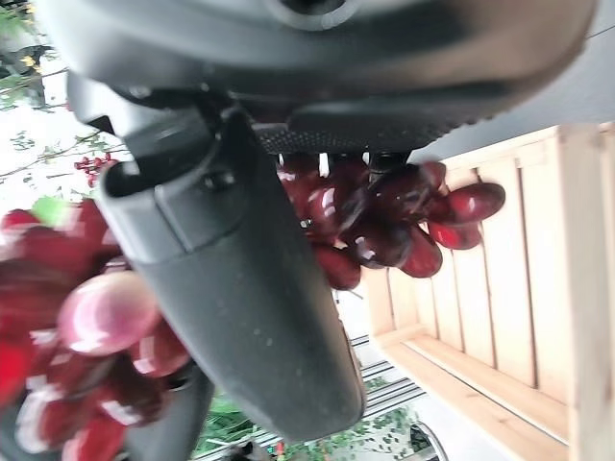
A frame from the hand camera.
**Question:** Can you tell if the point at (582, 130) is closer to the camera than the point at (430, 380)? (Y/N)
**Answer:** Y

**Question:** Depth-wise, the point at (317, 362) or the point at (194, 440): which comes first?
**Answer:** point at (317, 362)

**Question:** What's the camera depth reading for the point at (295, 408)? Measure in cm. Leave out the unit.
**Answer:** 8.0

**Question:** Could you work out the distance between the point at (194, 440) and the point at (430, 380)? Measure in cm. Leave out the unit.
**Answer:** 45.3

